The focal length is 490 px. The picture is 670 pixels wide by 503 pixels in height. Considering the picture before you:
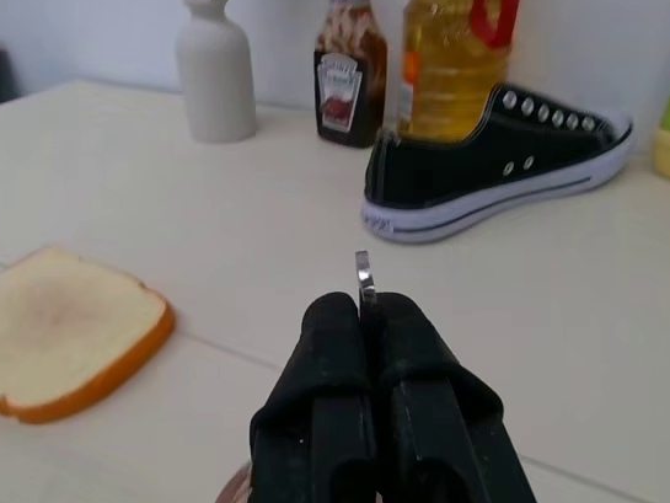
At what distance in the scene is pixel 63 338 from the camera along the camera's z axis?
0.260m

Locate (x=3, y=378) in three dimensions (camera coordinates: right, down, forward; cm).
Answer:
(-17.1, 6.5, 23.5)

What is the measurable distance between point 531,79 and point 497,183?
199 millimetres

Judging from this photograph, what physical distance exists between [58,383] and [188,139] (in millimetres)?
366

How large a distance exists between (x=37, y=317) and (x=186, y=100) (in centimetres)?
31.5

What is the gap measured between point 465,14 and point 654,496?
0.374m

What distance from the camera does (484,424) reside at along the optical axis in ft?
0.213

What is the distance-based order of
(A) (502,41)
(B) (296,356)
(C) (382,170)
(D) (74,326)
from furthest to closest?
(A) (502,41), (C) (382,170), (D) (74,326), (B) (296,356)

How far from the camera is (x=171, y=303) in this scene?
0.985 feet

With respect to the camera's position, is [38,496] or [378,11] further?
[378,11]

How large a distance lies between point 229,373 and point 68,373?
0.082m

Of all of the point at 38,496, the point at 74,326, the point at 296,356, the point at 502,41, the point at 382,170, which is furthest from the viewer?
the point at 502,41

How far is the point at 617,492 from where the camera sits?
0.651ft

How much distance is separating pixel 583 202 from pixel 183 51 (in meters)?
0.399

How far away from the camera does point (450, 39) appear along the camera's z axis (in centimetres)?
43.0

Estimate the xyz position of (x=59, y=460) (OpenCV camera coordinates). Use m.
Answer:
(-0.125, 0.095, 0.208)

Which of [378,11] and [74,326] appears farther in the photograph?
[378,11]

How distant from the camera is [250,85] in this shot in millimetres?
518

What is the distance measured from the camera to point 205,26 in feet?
1.558

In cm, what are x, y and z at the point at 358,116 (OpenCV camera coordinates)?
(2.3, -13.4, 48.5)

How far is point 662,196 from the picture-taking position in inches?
16.38

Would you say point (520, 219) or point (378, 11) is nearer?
point (520, 219)

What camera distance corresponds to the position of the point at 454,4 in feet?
1.371
